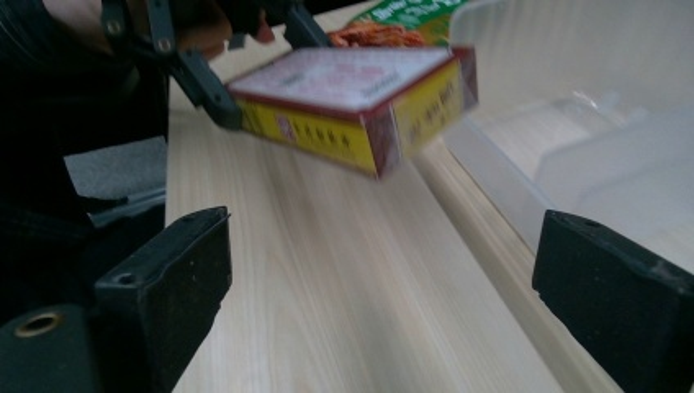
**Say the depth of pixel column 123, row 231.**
360 mm.

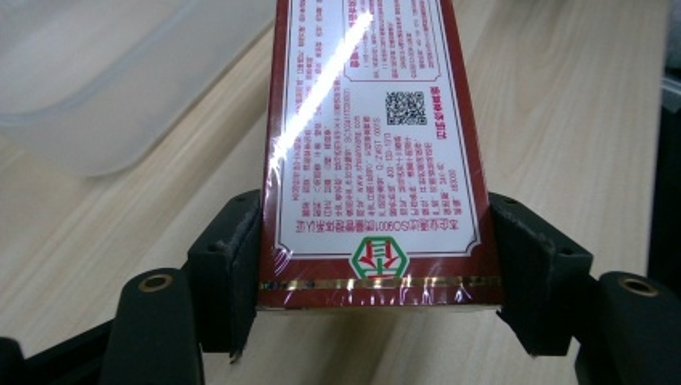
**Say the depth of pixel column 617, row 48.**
209 mm.

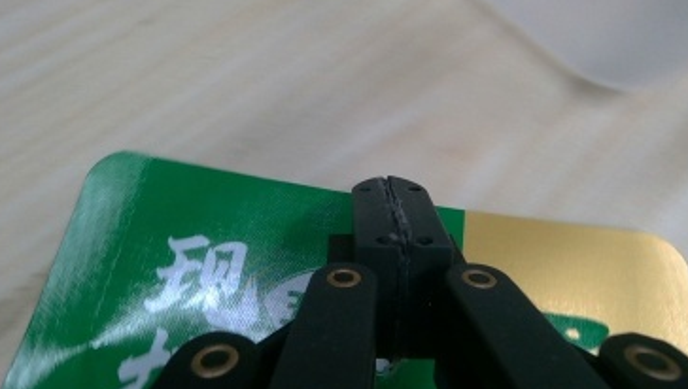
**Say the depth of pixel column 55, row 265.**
101 mm.

